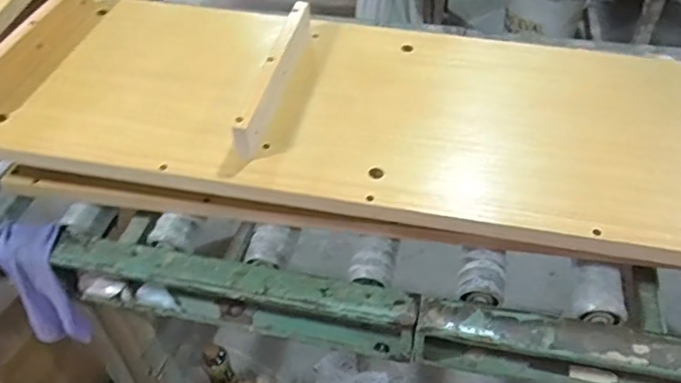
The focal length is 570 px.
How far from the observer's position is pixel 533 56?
2.956ft

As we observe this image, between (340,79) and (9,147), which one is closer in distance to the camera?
(9,147)

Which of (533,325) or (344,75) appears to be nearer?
(533,325)

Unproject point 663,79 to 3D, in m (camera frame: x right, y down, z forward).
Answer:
(0.496, -0.172, 0.868)

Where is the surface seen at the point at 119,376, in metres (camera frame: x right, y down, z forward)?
(-0.424, 0.355, 1.104)

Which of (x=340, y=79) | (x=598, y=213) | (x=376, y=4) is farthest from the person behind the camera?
(x=376, y=4)

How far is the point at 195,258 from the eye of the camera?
79.4 cm

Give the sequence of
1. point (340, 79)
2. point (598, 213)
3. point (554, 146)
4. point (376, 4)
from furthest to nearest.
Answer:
point (376, 4) → point (340, 79) → point (554, 146) → point (598, 213)

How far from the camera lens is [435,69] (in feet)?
2.858

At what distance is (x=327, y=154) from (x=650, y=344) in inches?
18.05

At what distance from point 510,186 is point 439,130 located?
129 millimetres

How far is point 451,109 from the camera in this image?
2.645 ft

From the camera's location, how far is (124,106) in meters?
0.825

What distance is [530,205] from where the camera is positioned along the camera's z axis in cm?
69.7

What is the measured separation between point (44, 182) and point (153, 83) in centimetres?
21.4

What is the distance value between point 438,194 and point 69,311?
1.932ft

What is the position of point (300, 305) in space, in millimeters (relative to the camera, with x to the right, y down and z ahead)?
(-52, 147, 736)

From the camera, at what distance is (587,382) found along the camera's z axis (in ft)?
2.428

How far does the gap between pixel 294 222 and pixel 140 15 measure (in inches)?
18.68

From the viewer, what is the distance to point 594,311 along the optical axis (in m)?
0.700

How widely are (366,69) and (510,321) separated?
16.77 inches

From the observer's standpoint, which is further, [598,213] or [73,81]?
[73,81]

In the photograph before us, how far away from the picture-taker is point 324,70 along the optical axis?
2.859 ft
